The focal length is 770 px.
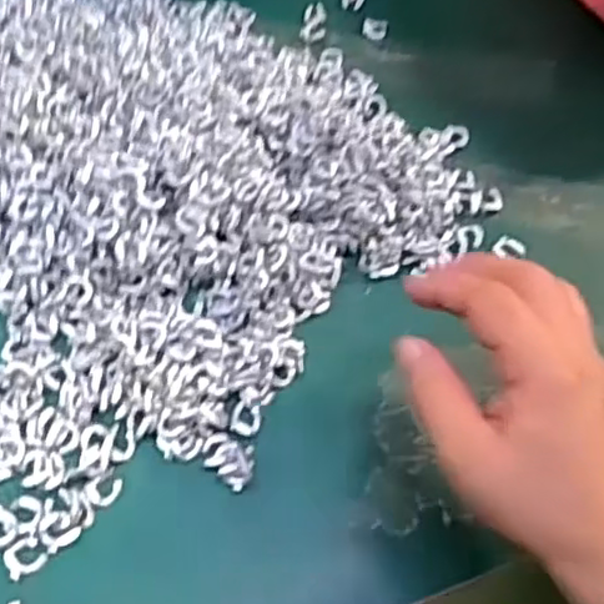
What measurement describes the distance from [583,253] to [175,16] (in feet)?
0.936

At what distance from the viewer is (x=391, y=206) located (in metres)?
0.427

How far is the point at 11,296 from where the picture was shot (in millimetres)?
359

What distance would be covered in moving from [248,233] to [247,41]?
16.0cm

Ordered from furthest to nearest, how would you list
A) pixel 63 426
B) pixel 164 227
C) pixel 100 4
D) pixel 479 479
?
pixel 100 4, pixel 164 227, pixel 63 426, pixel 479 479

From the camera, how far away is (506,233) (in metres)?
0.451

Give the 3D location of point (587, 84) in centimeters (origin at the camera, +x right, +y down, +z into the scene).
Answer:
(18.2, -14.4, 54.0)

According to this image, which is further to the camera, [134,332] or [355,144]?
[355,144]

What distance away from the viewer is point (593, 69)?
552 mm

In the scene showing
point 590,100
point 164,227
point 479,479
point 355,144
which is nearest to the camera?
point 479,479

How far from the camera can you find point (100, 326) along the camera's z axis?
1.181 feet

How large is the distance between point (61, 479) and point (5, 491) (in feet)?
0.080

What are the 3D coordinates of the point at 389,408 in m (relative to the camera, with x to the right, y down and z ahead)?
(0.040, 0.051, 0.381)

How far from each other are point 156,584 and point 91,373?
0.098 metres

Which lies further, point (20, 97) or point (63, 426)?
point (20, 97)

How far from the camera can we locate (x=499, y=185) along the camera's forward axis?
0.480m

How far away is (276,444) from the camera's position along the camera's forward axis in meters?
0.358

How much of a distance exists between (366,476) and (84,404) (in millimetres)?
133

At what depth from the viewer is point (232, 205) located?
1.277ft

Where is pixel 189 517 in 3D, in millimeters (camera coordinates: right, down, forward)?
(-50, 94, 333)

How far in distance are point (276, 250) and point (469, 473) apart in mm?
150

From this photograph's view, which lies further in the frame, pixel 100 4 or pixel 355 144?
pixel 100 4

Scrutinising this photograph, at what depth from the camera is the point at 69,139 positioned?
1.279 ft
